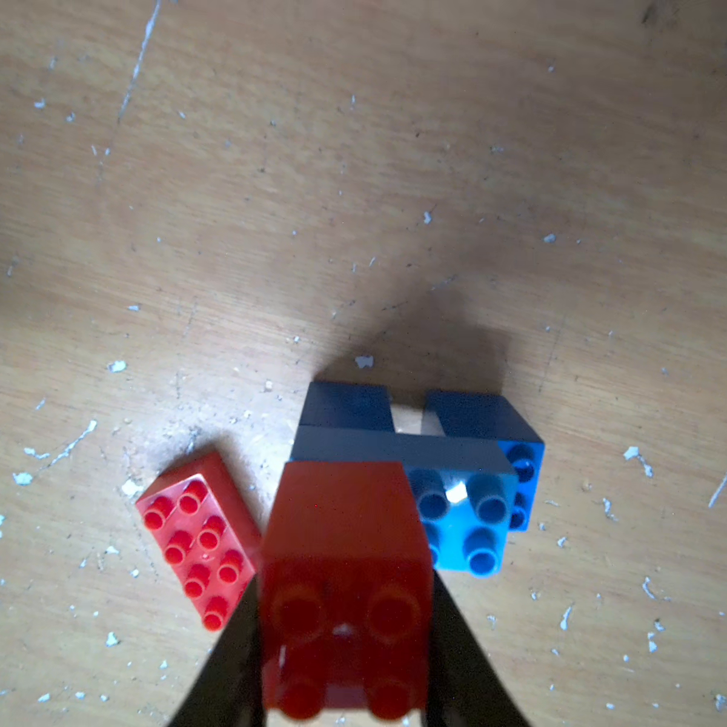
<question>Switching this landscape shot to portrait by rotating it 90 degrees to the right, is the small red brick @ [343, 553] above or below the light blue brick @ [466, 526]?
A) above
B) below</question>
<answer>A)</answer>
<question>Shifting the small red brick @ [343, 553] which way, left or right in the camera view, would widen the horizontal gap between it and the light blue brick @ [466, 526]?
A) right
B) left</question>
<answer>B)</answer>
